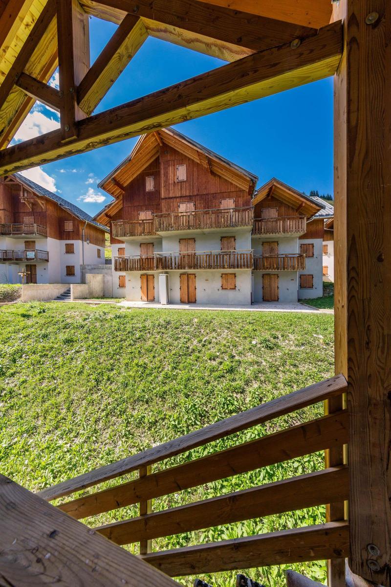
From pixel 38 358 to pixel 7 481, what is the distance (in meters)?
6.65

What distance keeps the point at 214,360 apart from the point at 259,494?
15.6ft

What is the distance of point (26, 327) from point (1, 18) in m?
7.96

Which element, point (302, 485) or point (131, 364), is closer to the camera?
point (302, 485)

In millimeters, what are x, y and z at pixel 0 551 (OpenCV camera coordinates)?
(-454, 601, 511)

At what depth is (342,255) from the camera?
1084 mm

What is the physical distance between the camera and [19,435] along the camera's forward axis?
4.09 meters

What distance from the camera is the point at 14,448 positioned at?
12.6 feet

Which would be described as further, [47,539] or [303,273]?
[303,273]

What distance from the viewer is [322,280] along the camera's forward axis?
1716 cm

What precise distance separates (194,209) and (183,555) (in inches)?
552

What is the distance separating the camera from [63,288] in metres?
17.8

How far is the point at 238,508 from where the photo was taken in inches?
44.4

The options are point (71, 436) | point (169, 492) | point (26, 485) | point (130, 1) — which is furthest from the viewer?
point (71, 436)

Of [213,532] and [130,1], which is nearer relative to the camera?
[130,1]

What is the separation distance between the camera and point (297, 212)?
15.1 metres

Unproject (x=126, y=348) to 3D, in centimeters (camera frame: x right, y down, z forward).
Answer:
(-205, 162, 650)

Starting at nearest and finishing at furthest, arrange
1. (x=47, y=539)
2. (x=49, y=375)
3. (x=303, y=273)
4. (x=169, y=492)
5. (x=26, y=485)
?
1. (x=47, y=539)
2. (x=169, y=492)
3. (x=26, y=485)
4. (x=49, y=375)
5. (x=303, y=273)

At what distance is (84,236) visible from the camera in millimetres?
22438

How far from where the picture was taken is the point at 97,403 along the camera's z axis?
4734mm

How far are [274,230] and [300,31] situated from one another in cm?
1444

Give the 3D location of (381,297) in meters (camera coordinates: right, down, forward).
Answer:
(0.80, 0.02, 0.94)

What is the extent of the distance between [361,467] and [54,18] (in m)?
3.94
